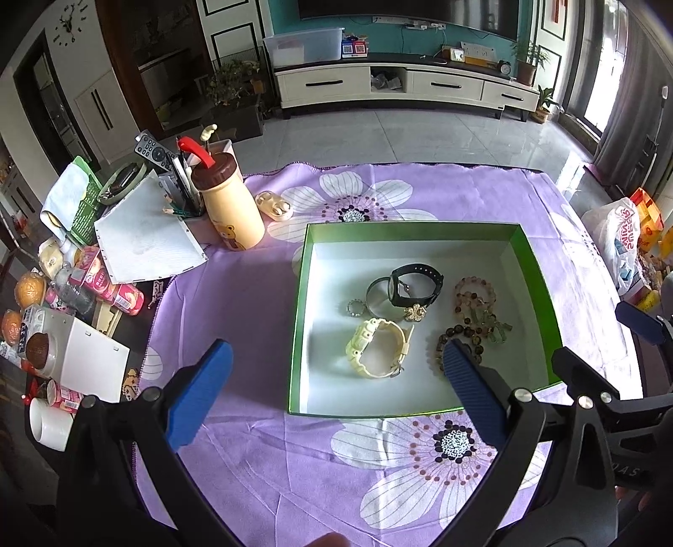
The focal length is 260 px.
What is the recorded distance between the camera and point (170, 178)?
32.8cm

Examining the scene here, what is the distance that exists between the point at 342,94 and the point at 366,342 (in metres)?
1.695

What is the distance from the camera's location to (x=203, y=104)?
217.6 cm

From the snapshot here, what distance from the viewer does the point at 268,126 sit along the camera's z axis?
1.562 metres

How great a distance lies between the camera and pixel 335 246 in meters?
0.325

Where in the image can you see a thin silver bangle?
(374, 295)

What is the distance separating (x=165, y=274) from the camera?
28.8 centimetres

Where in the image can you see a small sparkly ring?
(354, 307)

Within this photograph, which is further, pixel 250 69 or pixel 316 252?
pixel 250 69

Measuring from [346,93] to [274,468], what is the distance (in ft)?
5.988

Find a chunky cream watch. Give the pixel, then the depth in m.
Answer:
(376, 347), 0.276 m

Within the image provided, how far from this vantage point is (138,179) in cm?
33.7

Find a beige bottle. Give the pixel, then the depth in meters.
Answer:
(229,211), 0.315 meters

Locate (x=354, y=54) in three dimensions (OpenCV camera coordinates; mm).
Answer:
(115, -1367, 1252)

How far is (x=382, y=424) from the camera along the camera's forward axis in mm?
231

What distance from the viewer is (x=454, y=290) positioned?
1.010 feet

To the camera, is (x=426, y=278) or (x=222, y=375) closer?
(x=222, y=375)

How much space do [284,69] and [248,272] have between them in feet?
5.064

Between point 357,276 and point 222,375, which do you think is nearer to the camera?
point 222,375

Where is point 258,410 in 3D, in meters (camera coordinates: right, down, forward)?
(-0.087, 0.160, 0.246)

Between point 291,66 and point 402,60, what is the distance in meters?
0.713

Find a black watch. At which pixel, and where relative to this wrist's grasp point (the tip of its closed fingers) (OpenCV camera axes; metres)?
(416, 284), offset (0.102, -0.012, 0.188)
